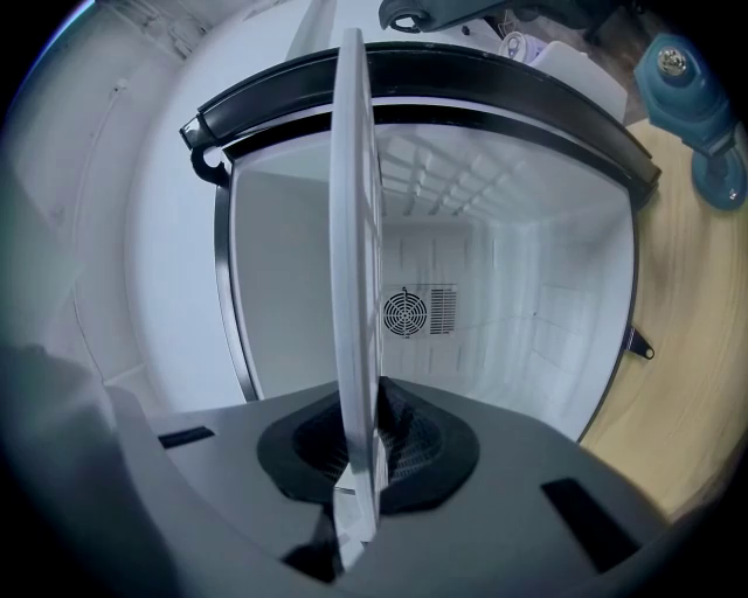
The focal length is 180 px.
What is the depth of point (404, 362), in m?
0.342
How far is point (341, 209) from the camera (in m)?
0.060
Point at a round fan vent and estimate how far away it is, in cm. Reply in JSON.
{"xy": [403, 308], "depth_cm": 32.4}
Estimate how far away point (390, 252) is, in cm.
30.8
